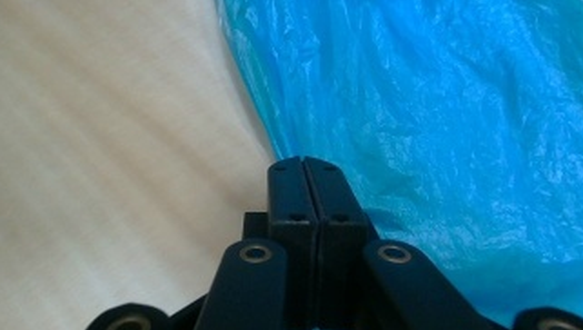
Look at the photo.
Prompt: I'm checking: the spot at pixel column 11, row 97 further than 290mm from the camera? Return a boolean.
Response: false

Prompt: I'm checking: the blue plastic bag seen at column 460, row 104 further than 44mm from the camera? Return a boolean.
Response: true

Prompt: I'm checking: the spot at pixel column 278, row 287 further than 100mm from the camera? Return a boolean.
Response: false

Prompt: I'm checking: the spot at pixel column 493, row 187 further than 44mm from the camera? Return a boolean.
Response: true

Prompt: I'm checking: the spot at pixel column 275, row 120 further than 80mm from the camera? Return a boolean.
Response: true

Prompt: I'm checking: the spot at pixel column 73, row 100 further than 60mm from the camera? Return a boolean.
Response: true

